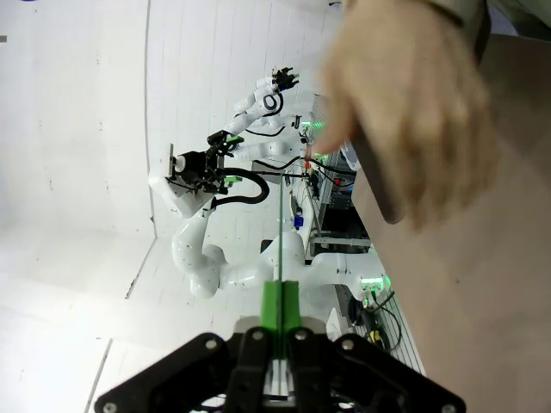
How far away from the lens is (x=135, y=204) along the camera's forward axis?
11.878ft

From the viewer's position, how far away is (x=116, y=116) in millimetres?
2958

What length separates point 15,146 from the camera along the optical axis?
3008 mm

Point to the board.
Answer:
(281, 237)

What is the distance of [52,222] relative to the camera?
371.2 centimetres

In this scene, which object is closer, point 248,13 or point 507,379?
point 507,379

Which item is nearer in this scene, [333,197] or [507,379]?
[507,379]

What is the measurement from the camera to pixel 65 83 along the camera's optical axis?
2.661 metres

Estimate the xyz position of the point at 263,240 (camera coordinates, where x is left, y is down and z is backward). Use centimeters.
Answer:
(13.5, 33.4, -387.9)

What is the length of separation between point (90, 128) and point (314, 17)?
2695mm

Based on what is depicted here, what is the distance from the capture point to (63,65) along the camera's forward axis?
8.344ft

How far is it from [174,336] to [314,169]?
219.5 cm

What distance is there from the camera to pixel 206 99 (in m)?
2.937

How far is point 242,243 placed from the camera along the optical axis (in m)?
3.910

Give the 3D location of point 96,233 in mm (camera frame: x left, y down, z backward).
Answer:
(2504, 275, -3841)

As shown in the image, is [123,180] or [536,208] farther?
[123,180]

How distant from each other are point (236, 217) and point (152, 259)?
1.207 metres

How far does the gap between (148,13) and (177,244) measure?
8.613ft
